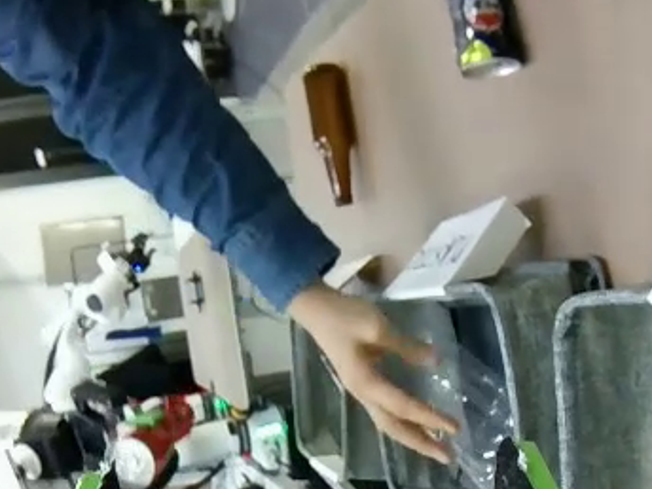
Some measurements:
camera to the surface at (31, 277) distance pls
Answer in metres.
around 5.51 metres
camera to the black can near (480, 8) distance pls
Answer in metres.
around 0.53 metres
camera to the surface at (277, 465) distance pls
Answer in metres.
around 2.04 metres
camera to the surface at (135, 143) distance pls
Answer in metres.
around 0.59 metres
